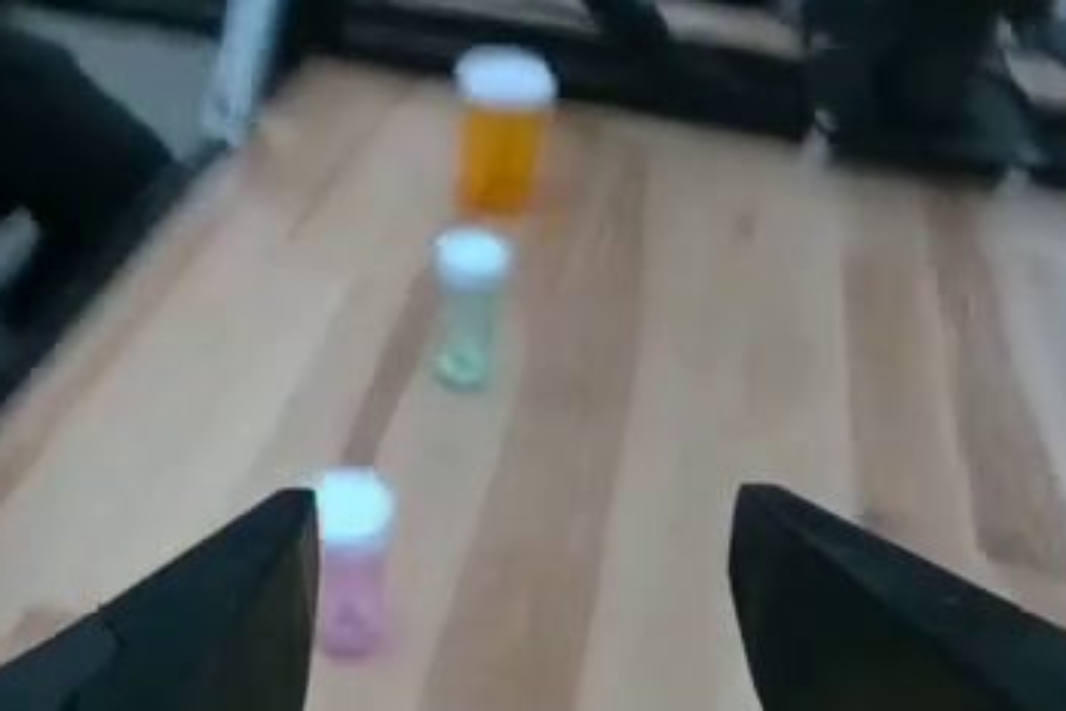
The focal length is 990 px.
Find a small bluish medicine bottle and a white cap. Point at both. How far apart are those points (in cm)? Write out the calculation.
Small bluish medicine bottle: pixel (473, 252), depth ≈ 37.2 cm
White cap: pixel (506, 81), depth ≈ 47.3 cm
Gap across the image ≈ 9.5 cm
Depth gap = 47.3 − 37.2 = 10.1 cm
Straight-line distance = √(gap across the image² + depth gap²) = √(9.5² + 10.1²) = 13.9 cm
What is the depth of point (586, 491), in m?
0.370
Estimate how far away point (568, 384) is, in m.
0.413
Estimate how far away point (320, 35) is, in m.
0.620
